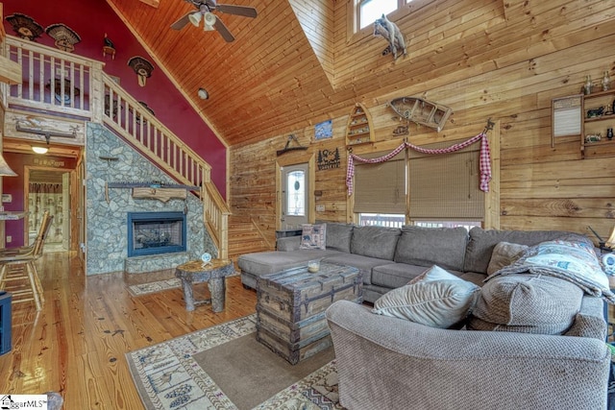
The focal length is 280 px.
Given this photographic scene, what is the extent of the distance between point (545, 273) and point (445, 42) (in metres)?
3.16

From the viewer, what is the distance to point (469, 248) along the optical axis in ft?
10.1

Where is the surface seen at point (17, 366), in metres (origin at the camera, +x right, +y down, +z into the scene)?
(-2.16, 1.20, 2.09)

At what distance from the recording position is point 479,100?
135 inches

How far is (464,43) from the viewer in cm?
327

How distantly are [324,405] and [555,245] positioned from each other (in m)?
1.96

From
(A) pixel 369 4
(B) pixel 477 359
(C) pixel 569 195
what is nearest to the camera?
(B) pixel 477 359

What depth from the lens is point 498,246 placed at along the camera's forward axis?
2.72 metres

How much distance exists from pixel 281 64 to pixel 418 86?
7.77 ft

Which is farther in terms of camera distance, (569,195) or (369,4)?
(369,4)

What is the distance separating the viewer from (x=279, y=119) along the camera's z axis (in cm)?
601

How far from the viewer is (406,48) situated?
12.3 ft

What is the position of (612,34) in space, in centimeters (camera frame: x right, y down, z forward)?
(284, -159, 261)

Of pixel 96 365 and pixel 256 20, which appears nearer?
pixel 96 365

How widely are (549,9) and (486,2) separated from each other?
1.96ft

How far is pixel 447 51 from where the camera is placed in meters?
3.42

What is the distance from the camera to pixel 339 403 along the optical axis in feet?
5.56

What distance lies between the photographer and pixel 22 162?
252 inches

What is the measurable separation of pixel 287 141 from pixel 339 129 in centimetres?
138

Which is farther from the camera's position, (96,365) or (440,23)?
(440,23)

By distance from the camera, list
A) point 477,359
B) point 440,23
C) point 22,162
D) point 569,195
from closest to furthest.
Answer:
point 477,359, point 569,195, point 440,23, point 22,162

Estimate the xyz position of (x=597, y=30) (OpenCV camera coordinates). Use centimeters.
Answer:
(273, -165, 264)

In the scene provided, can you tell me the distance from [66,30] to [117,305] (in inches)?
235
